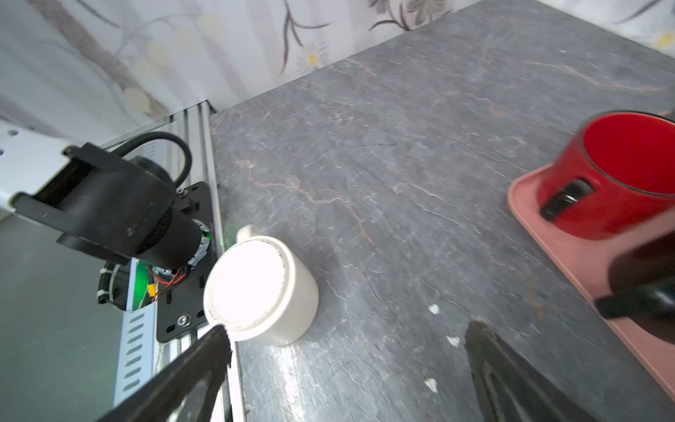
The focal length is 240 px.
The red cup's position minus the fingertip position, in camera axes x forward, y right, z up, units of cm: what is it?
9.5, 20.9, 6.3

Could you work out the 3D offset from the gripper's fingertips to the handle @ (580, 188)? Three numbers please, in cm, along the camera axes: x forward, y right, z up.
10.0, 19.2, 6.2

